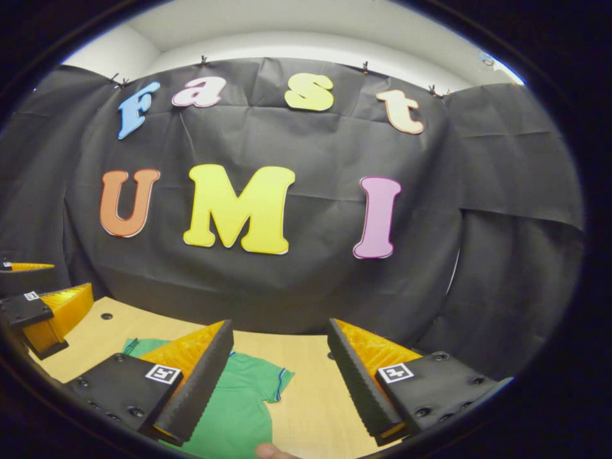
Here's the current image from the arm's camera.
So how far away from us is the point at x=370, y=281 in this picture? That's 657 millimeters.
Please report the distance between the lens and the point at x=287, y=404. The camera is 311 millimeters from the point at x=287, y=404.
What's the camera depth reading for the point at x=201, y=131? It's about 618 millimeters away.
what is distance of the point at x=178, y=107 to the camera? 609 millimeters.
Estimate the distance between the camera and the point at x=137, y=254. Its depth is about 570 millimeters.
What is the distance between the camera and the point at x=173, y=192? Close to 600 millimeters.
